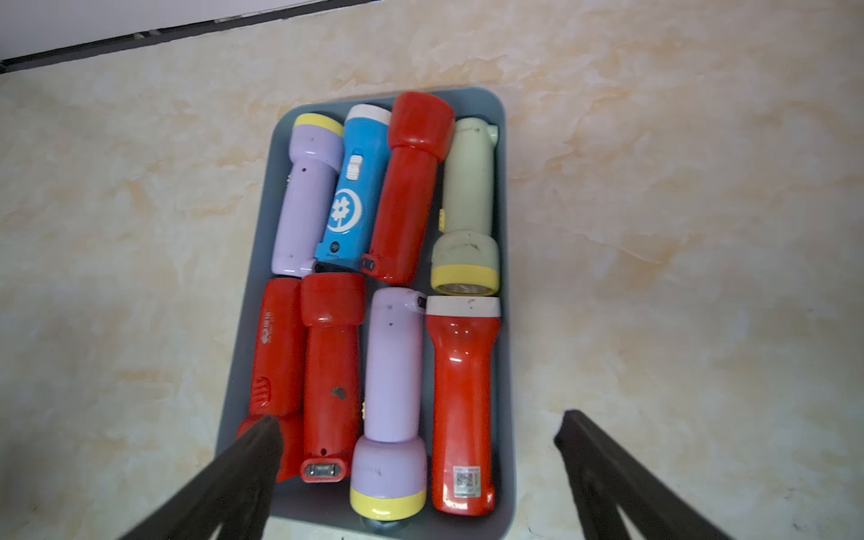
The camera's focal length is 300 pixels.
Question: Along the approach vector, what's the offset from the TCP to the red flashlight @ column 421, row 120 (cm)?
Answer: 16.5 centimetres.

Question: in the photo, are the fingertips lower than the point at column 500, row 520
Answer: No.

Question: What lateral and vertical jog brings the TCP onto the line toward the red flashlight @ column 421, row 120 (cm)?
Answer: Left by 0.3 centimetres, up by 7.6 centimetres.

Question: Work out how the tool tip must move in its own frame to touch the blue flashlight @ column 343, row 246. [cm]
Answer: Left by 5.9 centimetres, up by 0.1 centimetres, forward by 13.6 centimetres.

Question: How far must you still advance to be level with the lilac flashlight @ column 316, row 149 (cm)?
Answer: 17.8 centimetres.

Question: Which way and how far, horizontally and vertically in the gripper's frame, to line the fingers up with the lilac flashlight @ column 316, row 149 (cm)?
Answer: Left by 8.3 centimetres, up by 5.7 centimetres.

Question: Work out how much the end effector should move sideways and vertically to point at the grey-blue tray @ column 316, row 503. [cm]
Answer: Left by 6.8 centimetres, down by 12.2 centimetres.

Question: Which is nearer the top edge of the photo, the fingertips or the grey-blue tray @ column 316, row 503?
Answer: The fingertips.

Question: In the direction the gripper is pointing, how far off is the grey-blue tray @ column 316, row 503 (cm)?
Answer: 4.4 centimetres.

